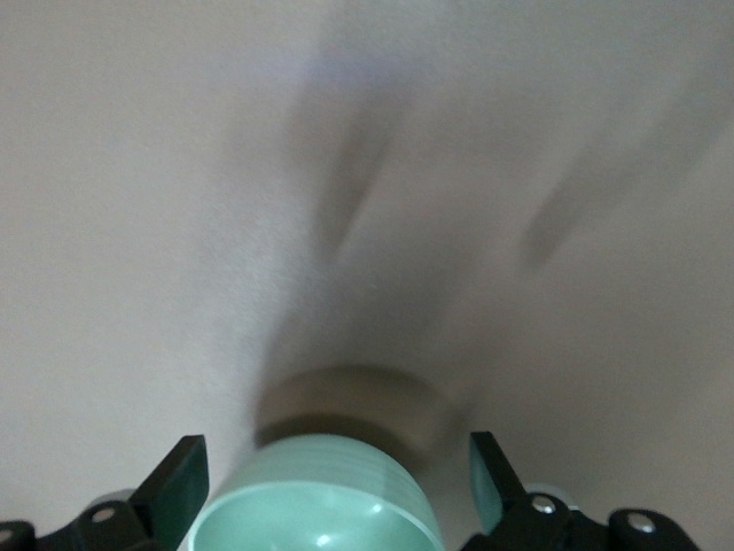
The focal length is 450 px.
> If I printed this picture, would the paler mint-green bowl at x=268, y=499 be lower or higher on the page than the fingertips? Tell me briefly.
In the picture, the paler mint-green bowl at x=268, y=499 appears lower than the fingertips.
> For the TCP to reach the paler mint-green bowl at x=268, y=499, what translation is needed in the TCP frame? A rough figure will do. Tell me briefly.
Move 2 inches to the left, 3 inches down and 3 inches forward.
